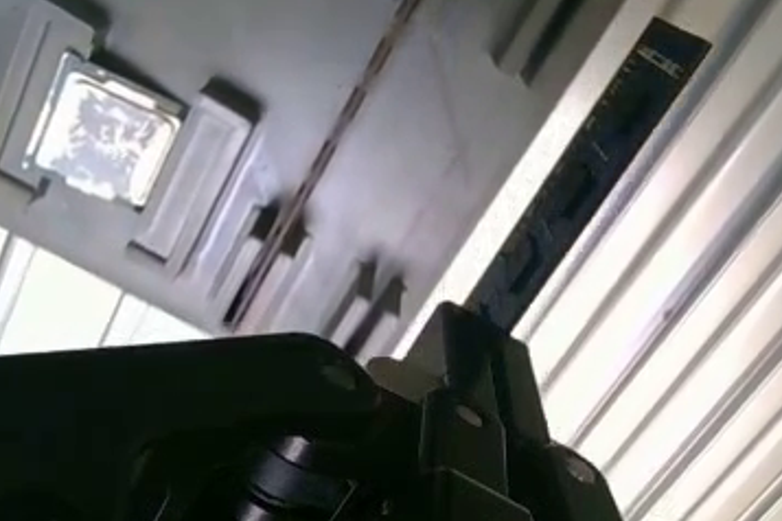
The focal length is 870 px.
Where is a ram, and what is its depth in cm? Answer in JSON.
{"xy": [585, 176], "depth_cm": 14.6}
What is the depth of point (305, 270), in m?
0.276
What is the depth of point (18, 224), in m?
0.269
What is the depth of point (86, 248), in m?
0.272
